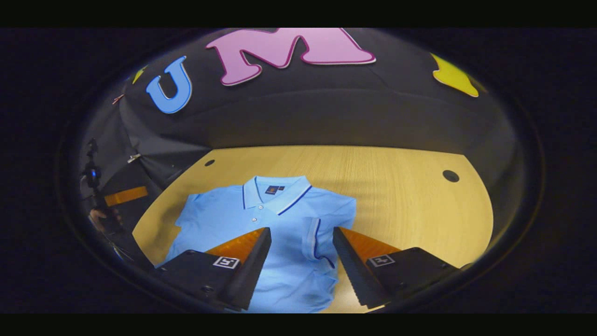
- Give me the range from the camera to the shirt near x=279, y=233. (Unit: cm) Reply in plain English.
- The shirt near x=279, y=233 sits 26.5 centimetres from the camera.
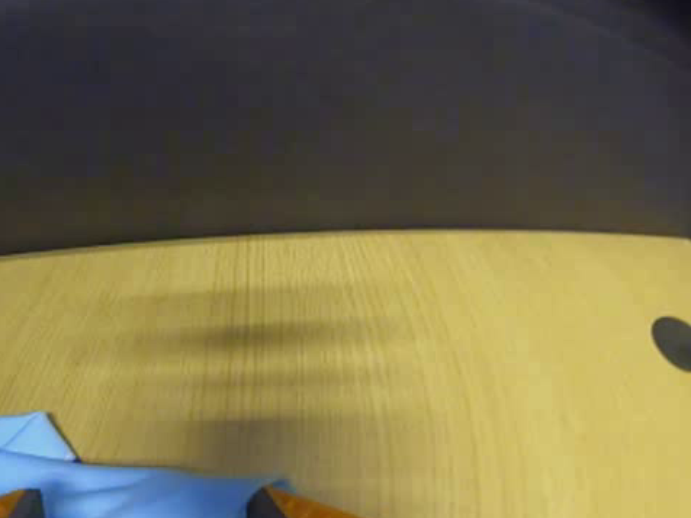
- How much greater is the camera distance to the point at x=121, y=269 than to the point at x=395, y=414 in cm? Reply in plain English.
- Along the optical axis, the point at x=121, y=269 is offset behind the point at x=395, y=414 by 8.8 centimetres.
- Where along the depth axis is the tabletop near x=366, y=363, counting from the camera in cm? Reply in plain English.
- The range from the camera to the tabletop near x=366, y=363 is 26.7 centimetres.
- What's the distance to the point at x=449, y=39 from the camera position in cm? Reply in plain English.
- Measured from the camera, the point at x=449, y=39 is 23.8 centimetres away.
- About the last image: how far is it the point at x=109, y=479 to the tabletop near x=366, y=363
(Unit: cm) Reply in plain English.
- The segment joining the point at x=109, y=479 and the tabletop near x=366, y=363 has a length of 15.8 centimetres.
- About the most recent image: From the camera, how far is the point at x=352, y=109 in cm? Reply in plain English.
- The depth at the point at x=352, y=109 is 27.1 centimetres.
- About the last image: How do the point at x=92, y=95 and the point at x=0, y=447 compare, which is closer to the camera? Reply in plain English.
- Between the point at x=0, y=447 and the point at x=92, y=95, the nearer to the camera turns out to be the point at x=0, y=447.
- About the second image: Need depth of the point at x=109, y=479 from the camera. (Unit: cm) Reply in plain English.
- The point at x=109, y=479 appears at a camera distance of 16.7 centimetres.
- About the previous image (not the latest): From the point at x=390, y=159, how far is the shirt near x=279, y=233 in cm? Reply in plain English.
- The shirt near x=279, y=233 lies at a distance from the point at x=390, y=159 of about 37.0 centimetres.
